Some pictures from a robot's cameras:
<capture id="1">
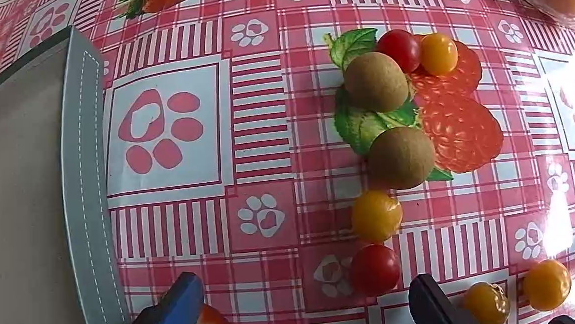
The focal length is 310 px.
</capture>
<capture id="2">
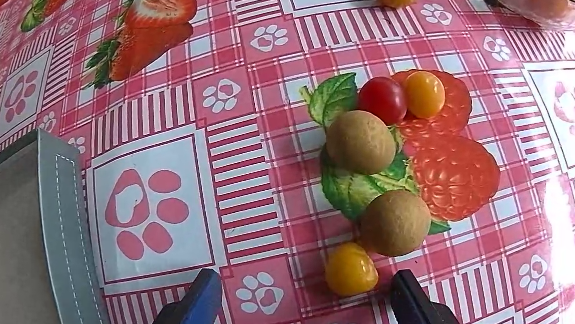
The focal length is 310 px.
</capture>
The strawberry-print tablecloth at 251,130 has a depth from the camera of 14 cm.
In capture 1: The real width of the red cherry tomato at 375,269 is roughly 2 cm.
